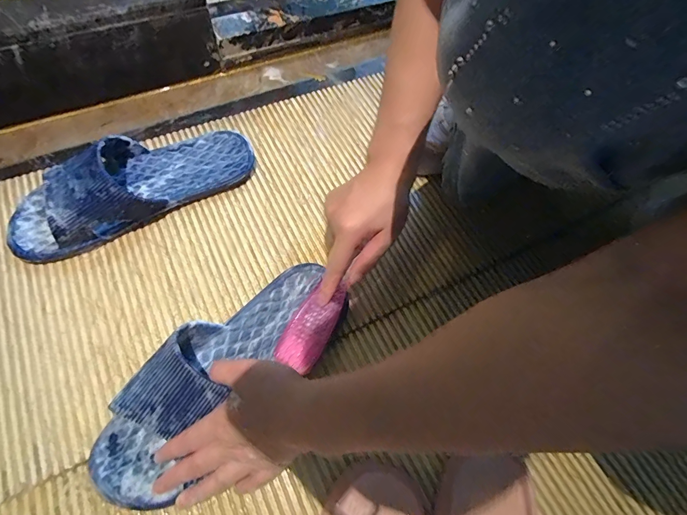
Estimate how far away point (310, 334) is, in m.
0.34
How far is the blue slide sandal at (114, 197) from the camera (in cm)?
42.0
